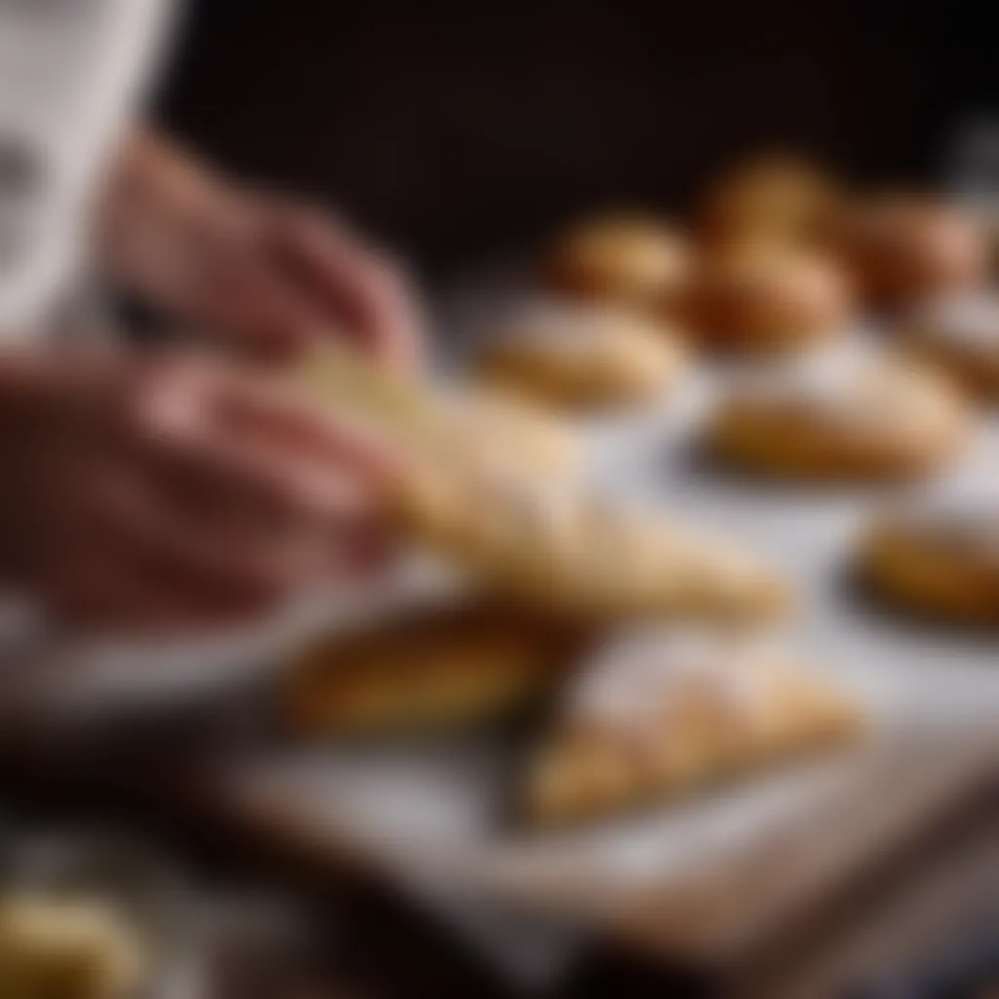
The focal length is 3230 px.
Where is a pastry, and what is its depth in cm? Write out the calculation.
Position in the image: (541, 526)
Opposite edges: (305, 374), (769, 614)
Size in pixels = √((769 − 305)² + (614 − 374)²) = 522 px
Real size ≈ 16.5 cm
Depth = focal length × real size ÷ size in pixels = 3230 × 16.5 ÷ 522 = 102.1 cm
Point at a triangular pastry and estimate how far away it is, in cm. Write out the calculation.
Position in the image: (676, 721)
Opposite edges: (533, 763), (826, 679)
Size in pixels = √((826 − 533)² + (763 − 679)²) = 305 px
Real size ≈ 9.1 cm
Depth = focal length × real size ÷ size in pixels = 3230 × 9.1 ÷ 305 = 96.4 cm
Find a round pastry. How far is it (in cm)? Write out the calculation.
Position in the image: (841, 422)
Opposite edges: (709, 430), (967, 417)
Size in pixels = √((967 − 709)² + (430 − 417)²) = 258 px
Real size ≈ 9.7 cm
Depth = focal length × real size ÷ size in pixels = 3230 × 9.7 ÷ 258 = 121.4 cm
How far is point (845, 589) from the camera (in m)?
1.088
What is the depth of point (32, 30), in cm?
108.4
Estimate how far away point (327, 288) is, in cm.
117.8
